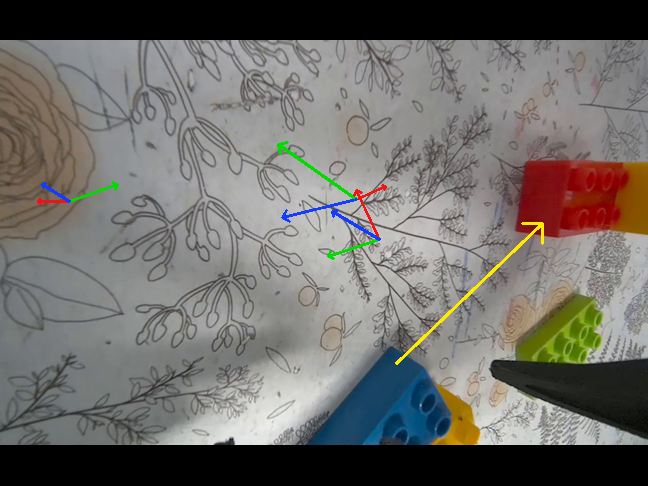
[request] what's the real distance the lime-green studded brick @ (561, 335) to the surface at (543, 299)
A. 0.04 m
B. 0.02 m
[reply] B
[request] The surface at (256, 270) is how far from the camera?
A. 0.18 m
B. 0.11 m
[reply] B
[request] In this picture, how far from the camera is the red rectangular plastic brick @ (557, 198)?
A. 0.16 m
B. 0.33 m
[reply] A
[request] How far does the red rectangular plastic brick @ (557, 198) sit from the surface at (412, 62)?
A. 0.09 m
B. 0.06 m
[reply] A
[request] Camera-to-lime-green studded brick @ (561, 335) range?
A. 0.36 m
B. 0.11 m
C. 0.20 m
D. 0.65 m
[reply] C
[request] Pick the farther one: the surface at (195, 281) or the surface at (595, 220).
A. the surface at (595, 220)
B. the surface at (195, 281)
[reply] A
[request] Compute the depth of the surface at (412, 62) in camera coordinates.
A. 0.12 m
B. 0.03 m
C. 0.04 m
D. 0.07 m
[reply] A
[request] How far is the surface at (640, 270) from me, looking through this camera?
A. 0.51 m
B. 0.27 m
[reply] B
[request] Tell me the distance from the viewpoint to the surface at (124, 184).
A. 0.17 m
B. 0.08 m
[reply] B
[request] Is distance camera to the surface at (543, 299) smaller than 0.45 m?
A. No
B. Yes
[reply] B
